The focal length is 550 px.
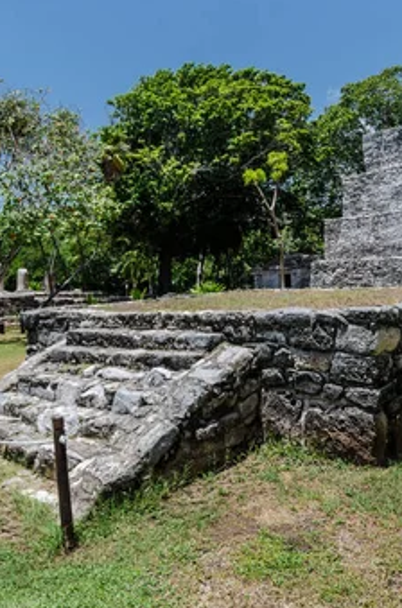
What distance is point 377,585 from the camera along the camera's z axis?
297cm

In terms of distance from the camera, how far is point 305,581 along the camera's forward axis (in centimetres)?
303

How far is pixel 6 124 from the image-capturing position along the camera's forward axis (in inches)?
746

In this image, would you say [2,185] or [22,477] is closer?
[22,477]

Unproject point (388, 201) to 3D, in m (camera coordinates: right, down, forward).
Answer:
(6.38, -3.52, 18.64)

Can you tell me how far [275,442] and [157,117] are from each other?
19.3 meters

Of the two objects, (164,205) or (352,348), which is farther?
(164,205)

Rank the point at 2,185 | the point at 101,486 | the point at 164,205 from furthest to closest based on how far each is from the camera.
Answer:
the point at 164,205, the point at 2,185, the point at 101,486

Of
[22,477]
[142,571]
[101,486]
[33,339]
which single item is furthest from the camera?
[33,339]

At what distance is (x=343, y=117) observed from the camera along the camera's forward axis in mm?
32722

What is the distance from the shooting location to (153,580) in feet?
10.2

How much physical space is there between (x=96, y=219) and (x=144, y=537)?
14.7m

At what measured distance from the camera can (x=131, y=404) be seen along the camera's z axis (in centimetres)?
488

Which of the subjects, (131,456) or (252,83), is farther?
(252,83)

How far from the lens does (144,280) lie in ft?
106

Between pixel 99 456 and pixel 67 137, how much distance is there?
17.0 m

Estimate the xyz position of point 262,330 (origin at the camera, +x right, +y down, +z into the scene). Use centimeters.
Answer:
(56, 23, 501)

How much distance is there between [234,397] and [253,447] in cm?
53

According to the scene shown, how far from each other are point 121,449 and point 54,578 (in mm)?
1159

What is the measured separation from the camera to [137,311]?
6349 mm

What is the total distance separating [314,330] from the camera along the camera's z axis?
15.4 ft

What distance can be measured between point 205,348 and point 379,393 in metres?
1.61

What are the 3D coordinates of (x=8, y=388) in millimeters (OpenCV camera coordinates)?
(-2131, 916, 6148)
